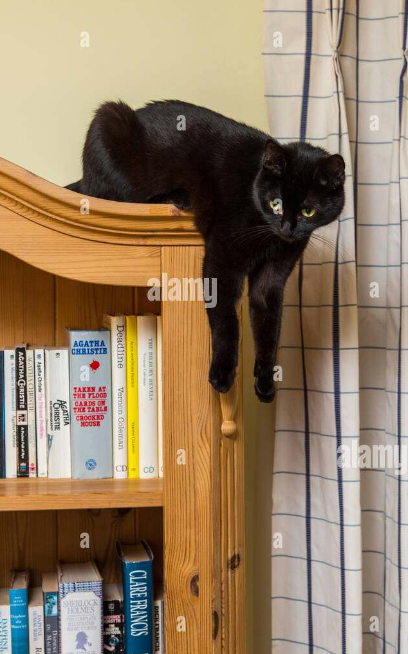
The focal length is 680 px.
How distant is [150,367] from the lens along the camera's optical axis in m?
1.04

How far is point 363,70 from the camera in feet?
4.15

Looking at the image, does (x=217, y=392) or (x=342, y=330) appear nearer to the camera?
(x=217, y=392)

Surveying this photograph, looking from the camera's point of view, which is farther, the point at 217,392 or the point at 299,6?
the point at 299,6

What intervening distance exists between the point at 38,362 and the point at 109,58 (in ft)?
1.95

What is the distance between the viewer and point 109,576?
119 centimetres

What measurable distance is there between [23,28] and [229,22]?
1.26 feet

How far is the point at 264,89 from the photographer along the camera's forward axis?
4.05 ft

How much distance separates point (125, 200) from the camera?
961 millimetres

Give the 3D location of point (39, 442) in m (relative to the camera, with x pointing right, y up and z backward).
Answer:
(-0.26, -0.18, -1.05)

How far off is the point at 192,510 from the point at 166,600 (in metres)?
0.12

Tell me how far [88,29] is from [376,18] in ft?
1.75

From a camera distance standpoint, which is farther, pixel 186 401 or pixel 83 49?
pixel 83 49

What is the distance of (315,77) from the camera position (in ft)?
4.09

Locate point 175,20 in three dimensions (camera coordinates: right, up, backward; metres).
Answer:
(-0.05, 0.58, -1.27)

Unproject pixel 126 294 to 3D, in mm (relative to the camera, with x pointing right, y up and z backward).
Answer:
(-140, 59, -1223)

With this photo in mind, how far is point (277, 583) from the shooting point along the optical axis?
4.15 feet

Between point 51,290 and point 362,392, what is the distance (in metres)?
0.62

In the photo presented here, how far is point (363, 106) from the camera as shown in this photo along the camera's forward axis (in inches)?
50.0

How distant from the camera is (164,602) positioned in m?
0.97

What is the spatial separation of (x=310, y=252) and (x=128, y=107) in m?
0.44
